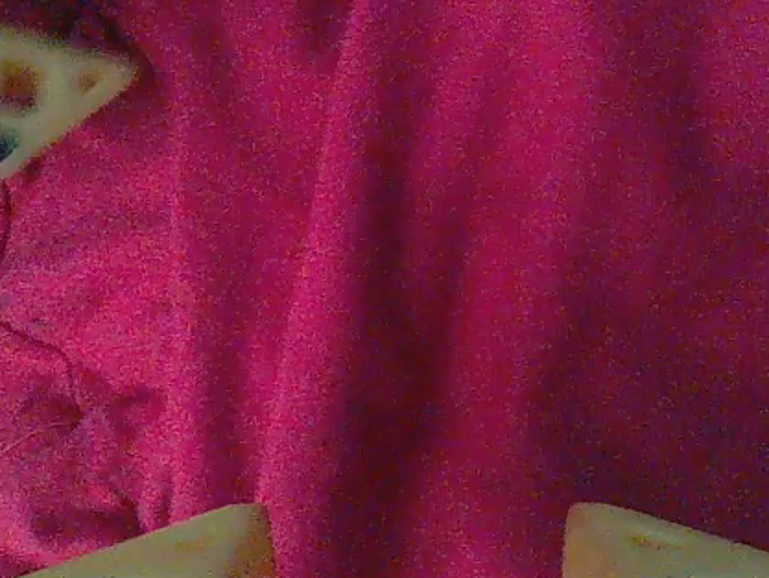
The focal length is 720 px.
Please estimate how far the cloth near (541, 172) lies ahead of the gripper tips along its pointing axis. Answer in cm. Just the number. 5.1
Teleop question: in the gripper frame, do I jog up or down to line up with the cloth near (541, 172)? up
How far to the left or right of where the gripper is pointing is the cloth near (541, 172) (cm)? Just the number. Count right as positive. +2.2
